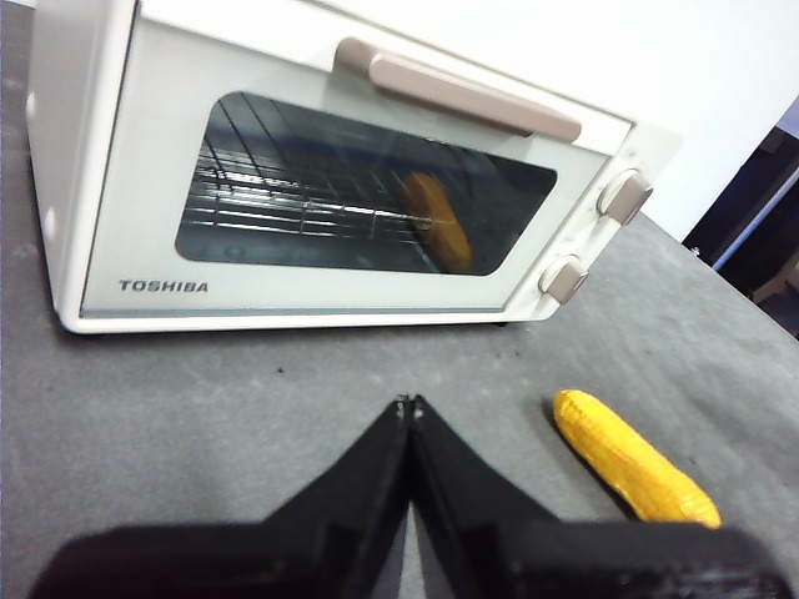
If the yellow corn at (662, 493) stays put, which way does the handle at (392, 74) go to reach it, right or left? right
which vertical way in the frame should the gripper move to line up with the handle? up
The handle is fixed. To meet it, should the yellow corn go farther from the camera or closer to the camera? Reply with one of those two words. closer
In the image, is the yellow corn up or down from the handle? down
